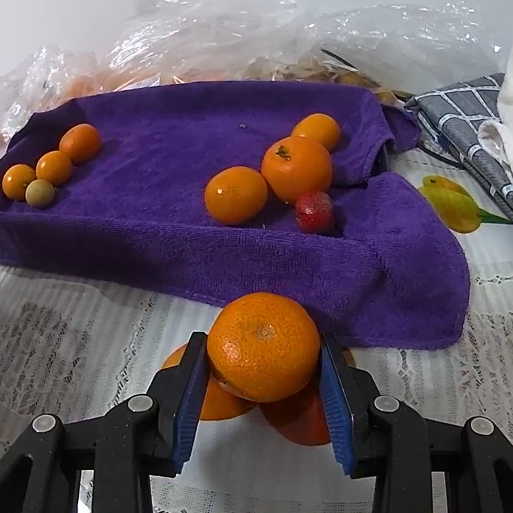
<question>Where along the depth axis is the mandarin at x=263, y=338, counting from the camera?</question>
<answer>roughly 10.2 cm</answer>
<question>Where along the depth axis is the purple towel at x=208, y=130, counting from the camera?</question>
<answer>roughly 27.4 cm</answer>
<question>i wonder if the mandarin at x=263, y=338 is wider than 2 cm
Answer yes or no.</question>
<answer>yes</answer>
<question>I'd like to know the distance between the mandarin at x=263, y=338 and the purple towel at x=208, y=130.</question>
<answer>roughly 22.7 cm</answer>
